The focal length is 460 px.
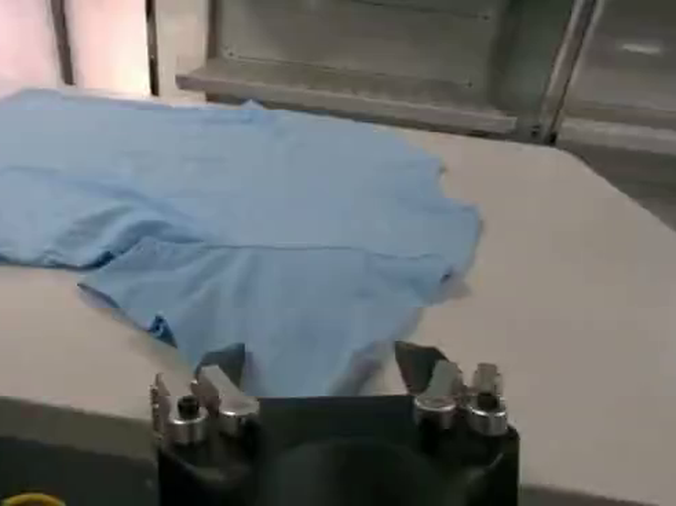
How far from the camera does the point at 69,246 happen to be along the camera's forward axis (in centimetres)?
27.7

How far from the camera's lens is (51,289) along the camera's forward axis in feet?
0.801

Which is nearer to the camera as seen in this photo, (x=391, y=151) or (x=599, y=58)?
(x=391, y=151)

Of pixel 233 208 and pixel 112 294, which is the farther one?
pixel 233 208

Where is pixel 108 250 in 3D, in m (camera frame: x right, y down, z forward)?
(-0.145, -0.001, 0.279)

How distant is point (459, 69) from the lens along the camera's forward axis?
4.738 ft

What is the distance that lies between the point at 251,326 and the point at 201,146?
0.929 ft

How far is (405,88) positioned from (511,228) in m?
0.961

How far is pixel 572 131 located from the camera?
1169 millimetres

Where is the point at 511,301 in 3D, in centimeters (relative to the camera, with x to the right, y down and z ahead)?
(10.7, 3.0, 28.8)

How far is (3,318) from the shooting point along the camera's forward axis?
220mm

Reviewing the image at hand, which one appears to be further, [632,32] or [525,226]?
[632,32]

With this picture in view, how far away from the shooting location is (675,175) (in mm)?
1548

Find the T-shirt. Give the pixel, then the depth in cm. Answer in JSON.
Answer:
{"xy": [240, 220], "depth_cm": 33.8}

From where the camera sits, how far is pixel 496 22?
1.404 m

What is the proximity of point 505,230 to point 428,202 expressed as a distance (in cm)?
6.7

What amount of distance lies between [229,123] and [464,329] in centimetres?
39.3

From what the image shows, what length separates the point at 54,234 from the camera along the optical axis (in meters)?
0.286
